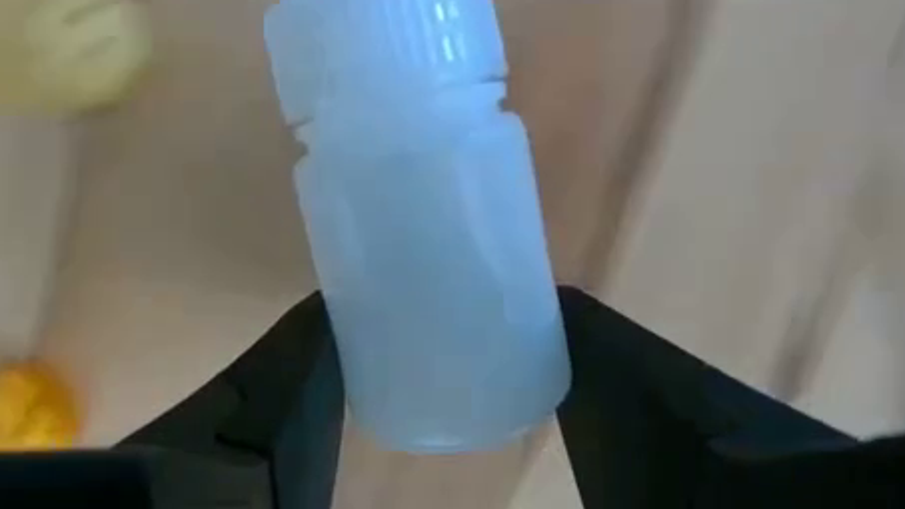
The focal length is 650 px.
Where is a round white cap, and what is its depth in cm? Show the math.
Location: (382, 34)
Endpoints: (271, 59), (493, 7)
Apparent size = √((493 - 271)² + (59 - 7)²) = 228 px
True size ≈ 3.1 cm
Depth = focal length · true size / apparent size = 650 · 3.1 / 228 = 8.8 cm
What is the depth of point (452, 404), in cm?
8.4
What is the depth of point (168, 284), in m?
0.120
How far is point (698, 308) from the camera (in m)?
0.111
